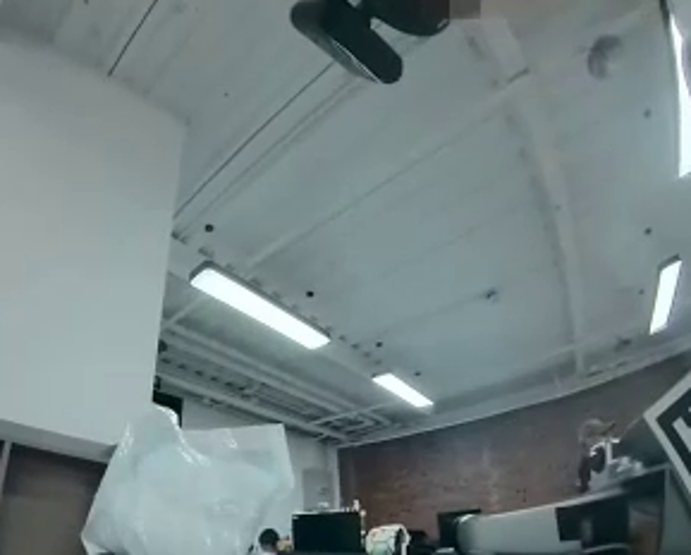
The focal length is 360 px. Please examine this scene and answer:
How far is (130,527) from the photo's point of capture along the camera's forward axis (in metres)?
0.070

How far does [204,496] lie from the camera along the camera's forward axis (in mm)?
85

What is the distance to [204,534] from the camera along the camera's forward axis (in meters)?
0.078

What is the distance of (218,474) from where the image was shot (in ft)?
0.296

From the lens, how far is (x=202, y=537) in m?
0.077

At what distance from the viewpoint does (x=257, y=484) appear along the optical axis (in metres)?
0.094

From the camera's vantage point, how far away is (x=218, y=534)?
0.080 meters
